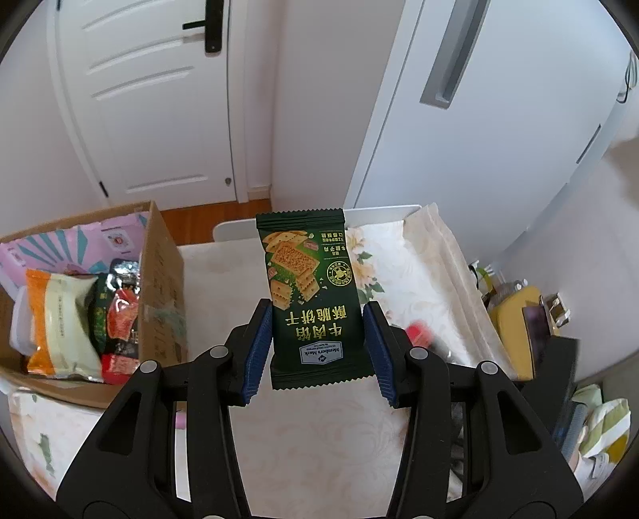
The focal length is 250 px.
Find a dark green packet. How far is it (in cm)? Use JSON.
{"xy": [318, 327], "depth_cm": 11.4}
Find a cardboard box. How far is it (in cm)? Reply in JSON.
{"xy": [160, 321], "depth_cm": 15.3}
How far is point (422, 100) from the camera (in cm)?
22.1
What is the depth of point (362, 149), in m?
0.264
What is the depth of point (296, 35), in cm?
45.3
